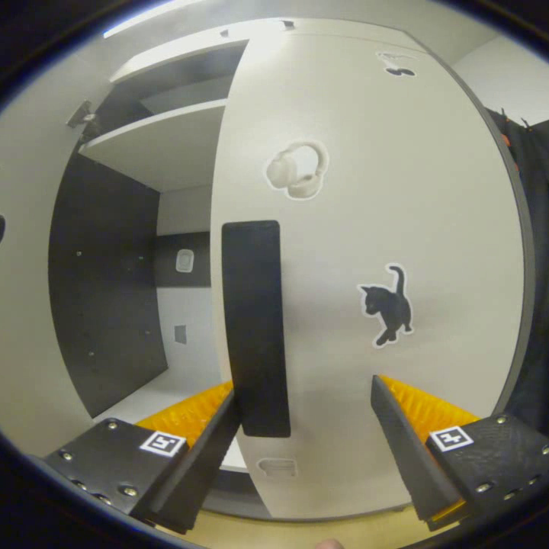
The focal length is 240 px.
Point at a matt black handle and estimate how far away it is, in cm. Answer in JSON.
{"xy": [254, 327], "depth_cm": 11.7}
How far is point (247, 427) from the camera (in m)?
0.12
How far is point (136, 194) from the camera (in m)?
0.36
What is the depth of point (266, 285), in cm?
11.5
